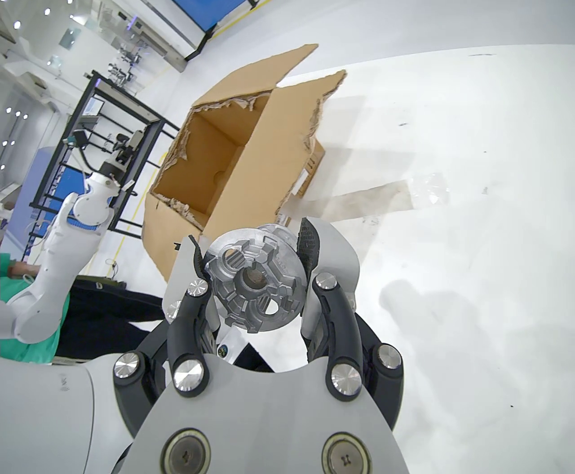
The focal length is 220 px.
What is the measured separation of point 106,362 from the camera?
15.07 inches

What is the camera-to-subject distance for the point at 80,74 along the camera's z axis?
13.229 ft

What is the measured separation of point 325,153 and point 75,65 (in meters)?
6.231

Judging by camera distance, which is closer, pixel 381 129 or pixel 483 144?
pixel 483 144

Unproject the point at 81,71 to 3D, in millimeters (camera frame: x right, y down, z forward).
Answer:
(-3851, -3270, 4026)

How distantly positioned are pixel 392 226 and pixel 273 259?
0.255 meters

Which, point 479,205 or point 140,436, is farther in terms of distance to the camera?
point 479,205

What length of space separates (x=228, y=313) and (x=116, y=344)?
1.013m

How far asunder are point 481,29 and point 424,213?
147.9 centimetres

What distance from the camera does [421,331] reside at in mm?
242

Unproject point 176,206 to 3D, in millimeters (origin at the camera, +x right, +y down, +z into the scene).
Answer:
(-190, -49, 421)

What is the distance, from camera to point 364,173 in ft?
1.157

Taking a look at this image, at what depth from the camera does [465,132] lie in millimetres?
272

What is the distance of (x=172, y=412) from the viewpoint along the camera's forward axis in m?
0.052

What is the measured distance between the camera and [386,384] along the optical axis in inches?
2.52

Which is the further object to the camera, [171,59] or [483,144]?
[171,59]

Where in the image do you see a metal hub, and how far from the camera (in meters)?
(256, 280), 0.116 meters

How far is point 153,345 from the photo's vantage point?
0.256 ft
